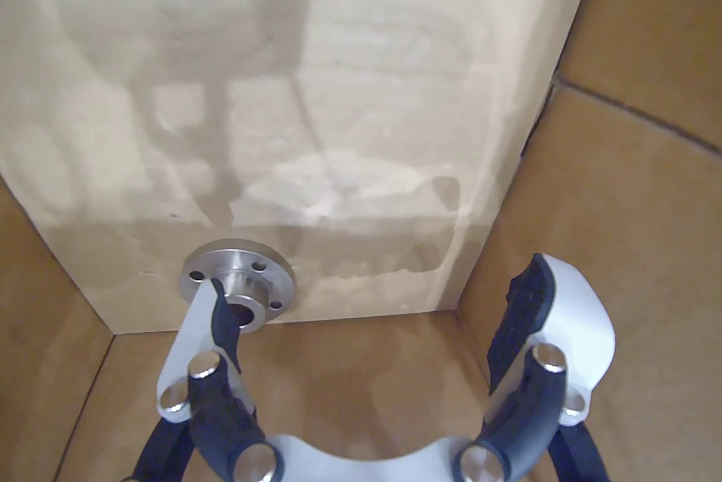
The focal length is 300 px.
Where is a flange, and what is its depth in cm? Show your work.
Location: (237, 275)
Edge pixels: (190, 253), (288, 308)
Apparent span = sqrt((288 - 190)^2 + (308 - 253)^2) = 112 px
Physical span: about 5.5 cm
Depth = focal length * physical span / apparent span = 300 * 5.5 / 112 = 14.7 cm
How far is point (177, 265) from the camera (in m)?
0.149
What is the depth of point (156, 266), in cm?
14.8
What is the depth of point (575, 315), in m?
0.083
